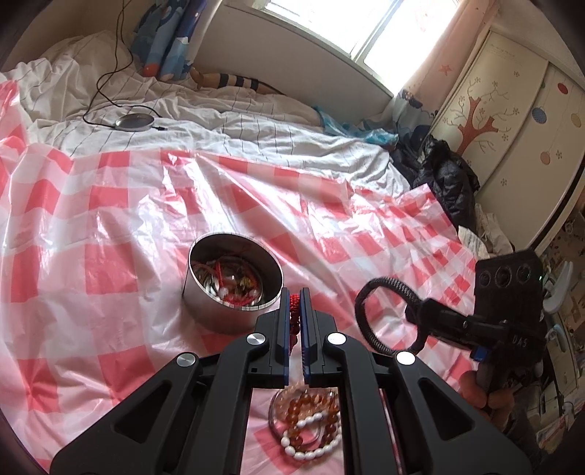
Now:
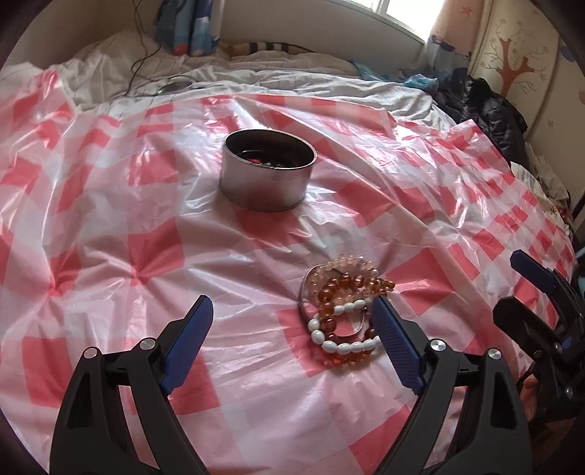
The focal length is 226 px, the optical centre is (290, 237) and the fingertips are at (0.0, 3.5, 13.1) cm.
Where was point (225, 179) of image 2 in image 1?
[188, 291]
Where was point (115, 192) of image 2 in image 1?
[74, 302]
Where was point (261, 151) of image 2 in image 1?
[225, 258]
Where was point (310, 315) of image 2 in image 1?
[280, 431]
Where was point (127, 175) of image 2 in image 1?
[83, 276]
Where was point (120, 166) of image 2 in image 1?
[73, 257]
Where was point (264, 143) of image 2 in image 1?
[228, 249]
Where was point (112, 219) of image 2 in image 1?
[77, 337]
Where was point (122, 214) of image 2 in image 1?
[87, 332]
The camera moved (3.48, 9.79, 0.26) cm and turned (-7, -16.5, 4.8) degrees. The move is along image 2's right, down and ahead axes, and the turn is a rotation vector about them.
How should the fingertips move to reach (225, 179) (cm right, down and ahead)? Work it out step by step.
In image 1: (188, 291)
Lens distortion: too large to triangulate
Depth by eye ≈ 21.5 cm
Right of the camera ≈ -6.6 cm
Down from the camera ≈ -5.9 cm
Offset = (right, down, depth) − fingertips = (-6.6, -5.9, 21.5) − (0.0, 3.5, 13.1) = (-6.6, -9.4, 8.4) cm
Between the fingers? no
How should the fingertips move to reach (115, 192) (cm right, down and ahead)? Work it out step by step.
In image 1: (74, 302)
Lens distortion: too large to triangulate
Depth by eye ≈ 17.5 cm
Right of the camera ≈ -17.8 cm
Down from the camera ≈ -4.6 cm
Offset = (right, down, depth) − fingertips = (-17.8, -4.6, 17.5) − (0.0, 3.5, 13.1) = (-17.8, -8.1, 4.4) cm
Between the fingers? no
